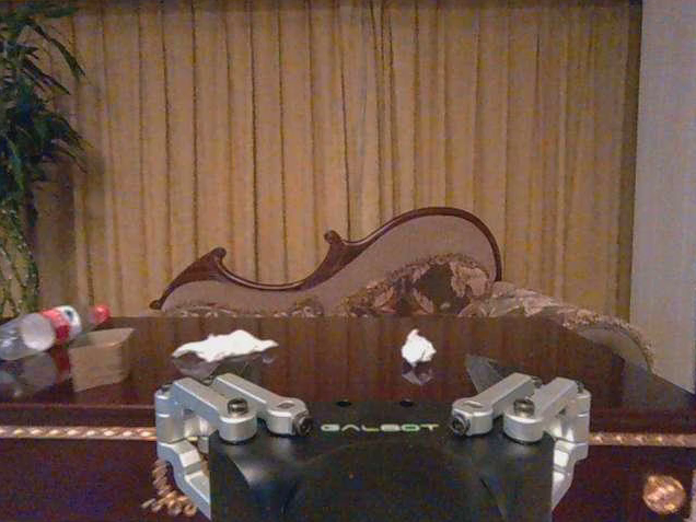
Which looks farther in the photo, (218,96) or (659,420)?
(218,96)

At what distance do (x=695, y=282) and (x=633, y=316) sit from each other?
46.3 cm

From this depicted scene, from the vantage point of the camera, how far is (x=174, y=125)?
255.8cm

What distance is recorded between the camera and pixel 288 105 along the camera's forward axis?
99.90 inches

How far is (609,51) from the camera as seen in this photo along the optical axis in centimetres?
250.3

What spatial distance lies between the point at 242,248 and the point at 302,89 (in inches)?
40.13

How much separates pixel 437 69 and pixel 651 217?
1.393m

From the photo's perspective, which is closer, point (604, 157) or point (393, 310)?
point (393, 310)

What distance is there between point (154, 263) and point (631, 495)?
2661mm

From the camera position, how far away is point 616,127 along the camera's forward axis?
2527 millimetres

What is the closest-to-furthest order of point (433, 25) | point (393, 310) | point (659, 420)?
point (659, 420)
point (393, 310)
point (433, 25)

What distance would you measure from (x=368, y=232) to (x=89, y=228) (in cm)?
171.7

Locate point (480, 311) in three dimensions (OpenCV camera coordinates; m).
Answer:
(0.467, 0.177, 1.507)

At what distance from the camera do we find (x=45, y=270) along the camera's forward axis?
8.626 ft

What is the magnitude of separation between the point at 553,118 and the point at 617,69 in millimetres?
459

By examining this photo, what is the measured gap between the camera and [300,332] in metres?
0.784

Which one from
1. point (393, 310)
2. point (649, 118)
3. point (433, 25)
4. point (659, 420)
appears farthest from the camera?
point (433, 25)

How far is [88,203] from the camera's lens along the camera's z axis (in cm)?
259.6

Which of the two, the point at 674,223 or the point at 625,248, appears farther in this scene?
the point at 625,248

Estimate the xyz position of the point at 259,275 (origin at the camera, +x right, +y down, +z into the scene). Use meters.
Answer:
(-0.545, 0.088, 2.643)

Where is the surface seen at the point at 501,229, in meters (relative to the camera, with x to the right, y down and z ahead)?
(0.928, -0.192, 2.594)

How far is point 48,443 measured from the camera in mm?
488

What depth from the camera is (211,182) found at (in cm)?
258.4
